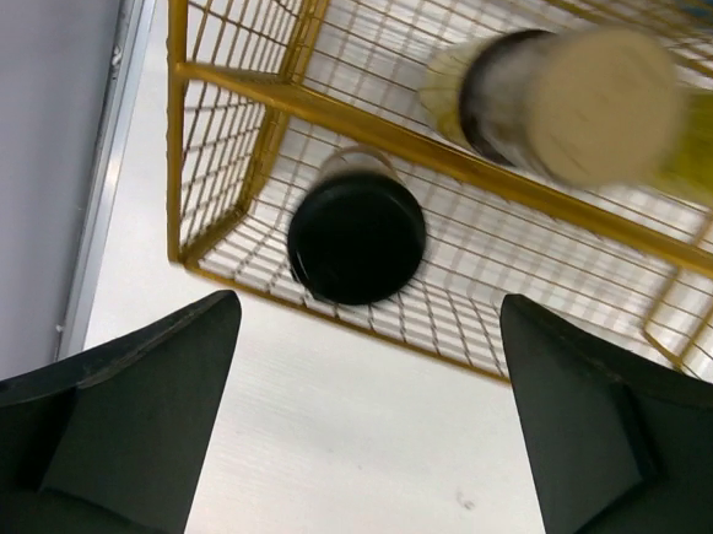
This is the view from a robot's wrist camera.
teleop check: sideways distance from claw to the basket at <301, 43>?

left by 3.7 cm

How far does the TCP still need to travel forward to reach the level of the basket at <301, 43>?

14.1 cm

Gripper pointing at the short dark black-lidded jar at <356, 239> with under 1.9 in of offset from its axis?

yep

